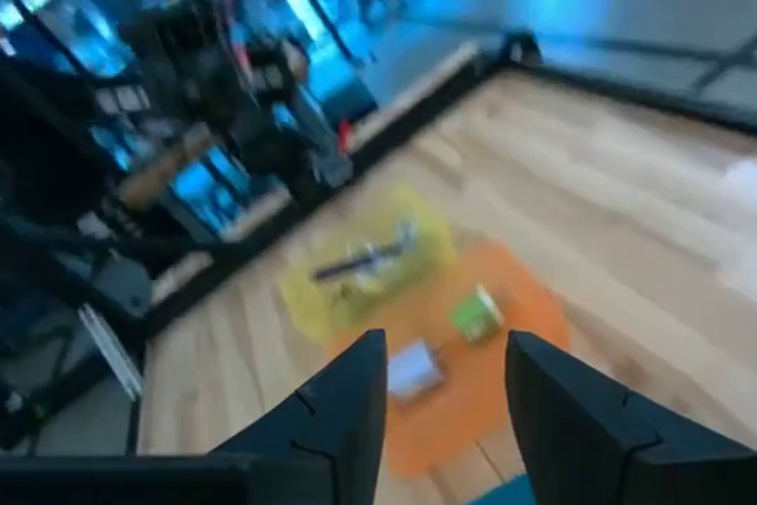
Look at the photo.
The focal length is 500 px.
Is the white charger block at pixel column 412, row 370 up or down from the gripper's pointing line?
The gripper should go down.
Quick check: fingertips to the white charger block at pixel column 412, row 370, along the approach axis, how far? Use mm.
281 mm more.
